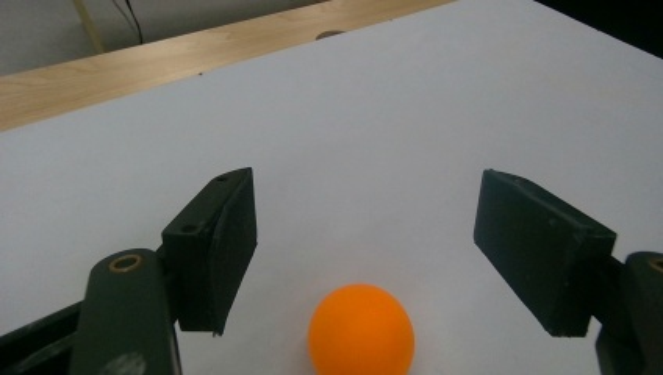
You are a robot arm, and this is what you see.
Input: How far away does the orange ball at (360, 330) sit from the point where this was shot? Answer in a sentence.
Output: The picture puts the orange ball at (360, 330) at a depth of 11.6 centimeters.
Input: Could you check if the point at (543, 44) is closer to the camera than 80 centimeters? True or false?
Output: true
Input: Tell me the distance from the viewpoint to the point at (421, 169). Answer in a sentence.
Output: The distance from the camera to the point at (421, 169) is 21.6 centimeters.
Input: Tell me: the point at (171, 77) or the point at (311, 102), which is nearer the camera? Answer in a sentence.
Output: In this photo, of the point at (171, 77) and the point at (311, 102), the one closer to the camera is the point at (311, 102).
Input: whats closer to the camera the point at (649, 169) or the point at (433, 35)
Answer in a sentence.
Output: The point at (649, 169) and the point at (433, 35) differ in depth, and the closer of them is the point at (649, 169).
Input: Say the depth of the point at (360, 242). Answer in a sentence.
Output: The camera is separated from the point at (360, 242) by 17.9 centimeters.
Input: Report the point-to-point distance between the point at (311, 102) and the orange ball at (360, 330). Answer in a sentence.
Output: A straight line from the point at (311, 102) to the orange ball at (360, 330) would be 17.5 centimeters long.
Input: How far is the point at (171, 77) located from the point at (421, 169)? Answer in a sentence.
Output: The straight-line distance between the point at (171, 77) and the point at (421, 169) is 22.6 centimeters.
